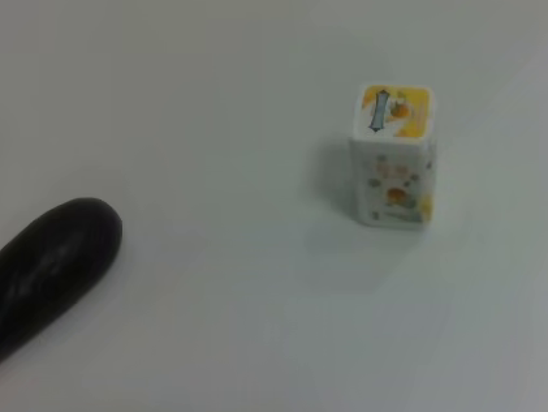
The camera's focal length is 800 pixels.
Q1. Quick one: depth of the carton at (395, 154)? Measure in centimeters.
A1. 38.3 cm

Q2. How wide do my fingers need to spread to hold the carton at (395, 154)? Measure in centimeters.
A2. 4.1 cm

